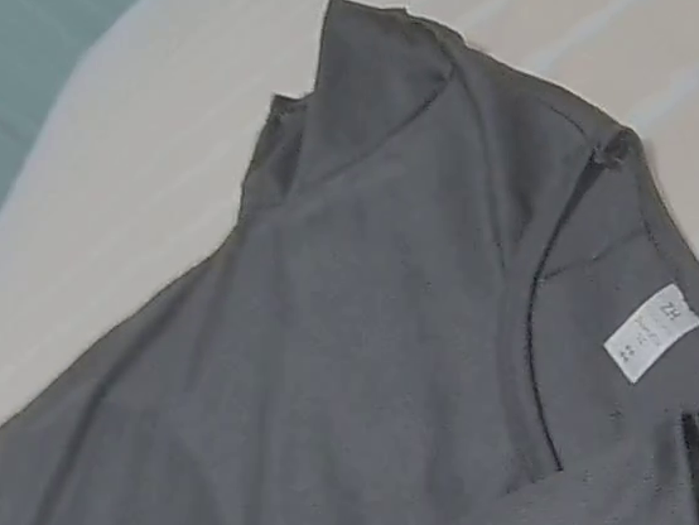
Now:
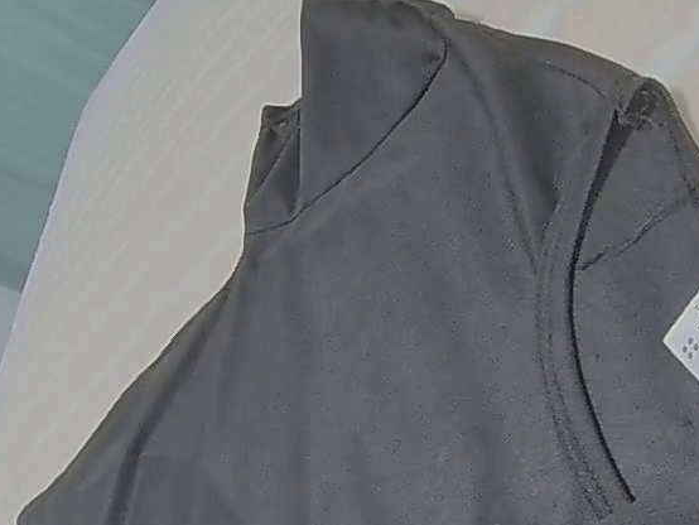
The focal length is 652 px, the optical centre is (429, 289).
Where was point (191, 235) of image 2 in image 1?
[180, 202]
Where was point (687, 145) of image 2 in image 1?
[648, 187]
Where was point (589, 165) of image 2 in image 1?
[564, 192]
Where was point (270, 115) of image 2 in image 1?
[278, 103]
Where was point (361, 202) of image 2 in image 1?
[355, 195]
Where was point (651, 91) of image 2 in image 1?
[627, 138]
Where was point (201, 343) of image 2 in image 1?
[180, 303]
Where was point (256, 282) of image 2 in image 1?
[243, 254]
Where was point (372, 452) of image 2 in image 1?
[337, 414]
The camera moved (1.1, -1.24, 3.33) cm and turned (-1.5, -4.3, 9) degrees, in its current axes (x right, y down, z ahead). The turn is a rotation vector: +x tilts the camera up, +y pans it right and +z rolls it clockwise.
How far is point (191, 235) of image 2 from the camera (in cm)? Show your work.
Same point in image 1: (180, 202)
Lens distortion: too large to triangulate
Depth ≈ 49.5 cm
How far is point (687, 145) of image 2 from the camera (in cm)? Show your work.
Same point in image 1: (648, 187)
Lens distortion: too large to triangulate
Depth ≈ 19.7 cm
